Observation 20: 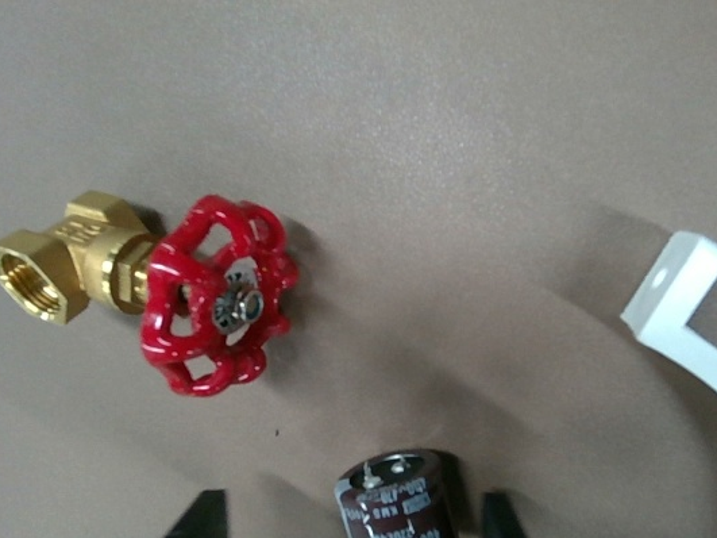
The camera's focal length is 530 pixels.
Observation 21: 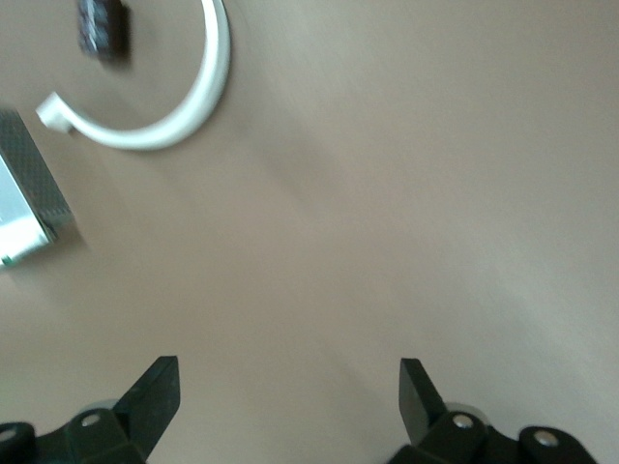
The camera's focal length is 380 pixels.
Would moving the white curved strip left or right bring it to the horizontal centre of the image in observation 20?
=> left
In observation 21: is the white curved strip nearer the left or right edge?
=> left
